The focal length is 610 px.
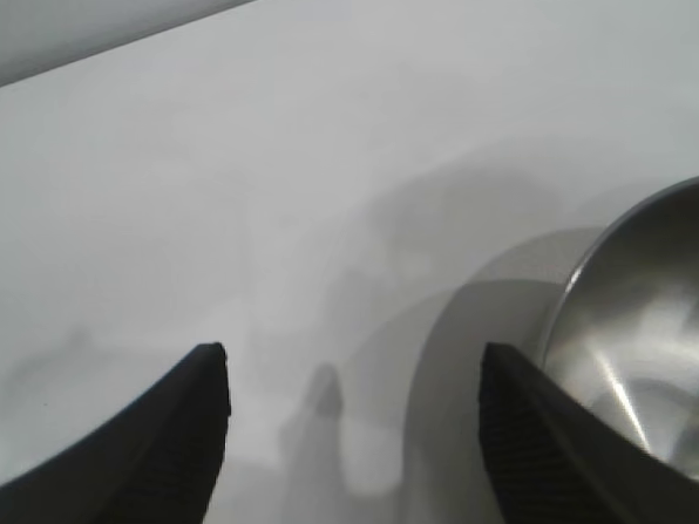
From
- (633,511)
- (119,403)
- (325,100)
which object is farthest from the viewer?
(325,100)

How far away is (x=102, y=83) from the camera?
0.281 metres

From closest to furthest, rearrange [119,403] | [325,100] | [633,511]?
[633,511], [119,403], [325,100]

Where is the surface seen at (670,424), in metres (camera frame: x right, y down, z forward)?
(0.142, 0.072, 0.270)

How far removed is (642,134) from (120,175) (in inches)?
10.82

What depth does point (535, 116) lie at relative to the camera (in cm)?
32.6

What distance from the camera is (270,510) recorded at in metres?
0.243

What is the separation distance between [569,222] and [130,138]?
0.218 meters

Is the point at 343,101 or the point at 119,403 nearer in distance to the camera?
the point at 119,403

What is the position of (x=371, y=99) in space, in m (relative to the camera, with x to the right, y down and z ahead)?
(0.011, -0.084, 0.309)

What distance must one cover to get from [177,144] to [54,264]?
75 millimetres

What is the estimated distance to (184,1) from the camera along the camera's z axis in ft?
0.978

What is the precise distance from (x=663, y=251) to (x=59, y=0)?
272mm

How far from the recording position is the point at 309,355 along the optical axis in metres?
0.264

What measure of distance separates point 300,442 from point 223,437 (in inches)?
5.51

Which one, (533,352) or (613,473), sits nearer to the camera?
(613,473)

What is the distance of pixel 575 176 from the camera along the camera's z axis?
31.9cm

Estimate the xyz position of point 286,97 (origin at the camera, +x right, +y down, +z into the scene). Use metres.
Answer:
(-0.031, -0.081, 0.299)

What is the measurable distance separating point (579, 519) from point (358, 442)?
18.7cm

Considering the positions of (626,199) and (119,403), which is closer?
(119,403)

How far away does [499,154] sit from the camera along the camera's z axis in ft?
1.031

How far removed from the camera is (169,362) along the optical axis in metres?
0.251

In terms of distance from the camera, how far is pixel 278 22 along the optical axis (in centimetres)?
31.1
